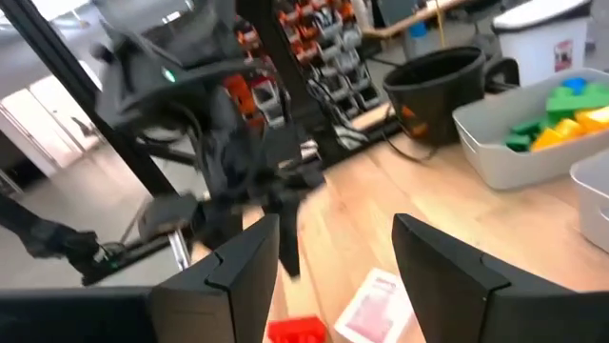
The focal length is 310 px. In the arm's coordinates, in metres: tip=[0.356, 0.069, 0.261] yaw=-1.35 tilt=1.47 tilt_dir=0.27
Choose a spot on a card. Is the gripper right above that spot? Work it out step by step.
Card: pixel (375, 305)
Spot straight below the gripper: below the image
Gap right in the image ≈ -0.038 m
Gap up in the image ≈ 0.154 m
Image right, in the arm's axes = (cos(yaw), sin(yaw)) = (cos(-1.35), sin(-1.35)) = (0.219, -0.976)
Image up, in the arm's axes = (-sin(yaw), cos(yaw)) = (0.976, 0.219)
Move = gap right · image right + gap up · image up = -0.038 · (0.219, -0.976) + 0.154 · (0.976, 0.219) = (0.142, 0.071) m
Target = tip + move = (0.356, 0.069) + (0.142, 0.071) = (0.498, 0.140) m
Distance to move = √(0.142² + 0.071²) = 0.159 m
Lined up (within 0.02 m)? 0.159 ≥ 0.02, so no
